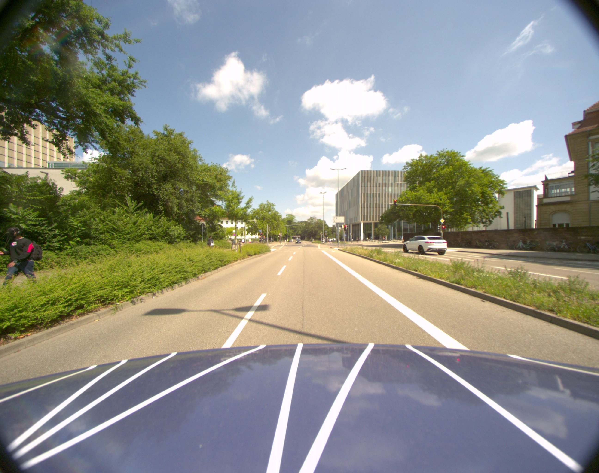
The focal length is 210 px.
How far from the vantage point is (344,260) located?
47.1ft

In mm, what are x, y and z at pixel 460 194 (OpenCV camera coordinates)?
(23275, -6496, 30670)

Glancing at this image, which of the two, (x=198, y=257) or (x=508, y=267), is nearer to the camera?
(x=198, y=257)

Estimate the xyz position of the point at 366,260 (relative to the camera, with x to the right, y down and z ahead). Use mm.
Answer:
(4226, 1418, 13543)

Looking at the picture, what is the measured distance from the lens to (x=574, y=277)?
28.0 ft

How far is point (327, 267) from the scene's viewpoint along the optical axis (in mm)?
11425

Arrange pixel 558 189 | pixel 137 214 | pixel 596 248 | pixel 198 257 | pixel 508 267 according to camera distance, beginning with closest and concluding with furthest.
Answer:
pixel 198 257
pixel 508 267
pixel 137 214
pixel 596 248
pixel 558 189

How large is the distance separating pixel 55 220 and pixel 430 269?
16.6 meters

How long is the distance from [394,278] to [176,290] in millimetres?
7699

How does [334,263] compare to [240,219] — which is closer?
[334,263]

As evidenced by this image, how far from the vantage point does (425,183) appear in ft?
116

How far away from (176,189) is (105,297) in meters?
17.5

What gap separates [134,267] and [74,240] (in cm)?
938

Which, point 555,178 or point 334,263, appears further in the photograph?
point 555,178

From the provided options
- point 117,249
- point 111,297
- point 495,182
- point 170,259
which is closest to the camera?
point 111,297

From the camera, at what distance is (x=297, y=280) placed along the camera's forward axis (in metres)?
8.14

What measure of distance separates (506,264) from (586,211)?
2941cm

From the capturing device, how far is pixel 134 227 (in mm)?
14507

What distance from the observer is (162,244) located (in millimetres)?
16058

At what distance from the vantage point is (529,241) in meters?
21.4

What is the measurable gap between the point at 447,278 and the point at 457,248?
1043 inches

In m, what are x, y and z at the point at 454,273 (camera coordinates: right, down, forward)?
(5.22, 1.19, 7.15)

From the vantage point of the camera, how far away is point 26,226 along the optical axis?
7.64 metres
